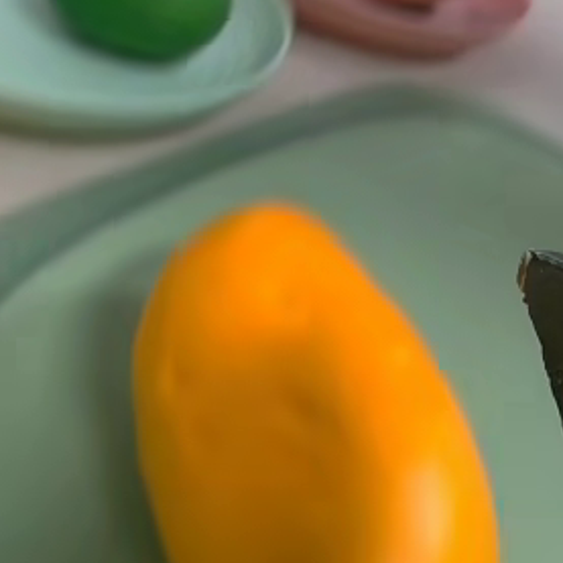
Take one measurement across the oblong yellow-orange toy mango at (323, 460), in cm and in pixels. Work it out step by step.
Real size ≈ 5.8 cm
Endpoints: (152, 511), (464, 418)
Size in the image = sqrt((464 - 152)^2 + (511 - 418)^2) = 326 px
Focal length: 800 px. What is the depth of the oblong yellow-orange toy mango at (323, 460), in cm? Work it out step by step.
Depth = focal length * real size / size in the image = 800 * 5.8 / 326 = 14.2 cm
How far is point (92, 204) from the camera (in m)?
0.22
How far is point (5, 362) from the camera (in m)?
0.17
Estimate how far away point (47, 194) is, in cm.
22.1
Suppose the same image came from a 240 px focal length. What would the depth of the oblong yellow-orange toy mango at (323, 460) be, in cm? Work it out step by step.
Depth = focal length * real size / size in the image = 240 * 5.8 / 326 = 4.3 cm
